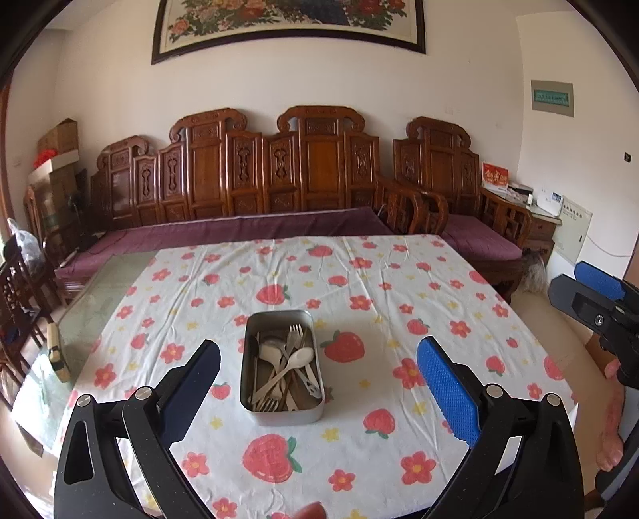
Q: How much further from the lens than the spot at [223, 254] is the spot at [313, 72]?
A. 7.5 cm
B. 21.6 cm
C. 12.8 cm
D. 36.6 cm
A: D.
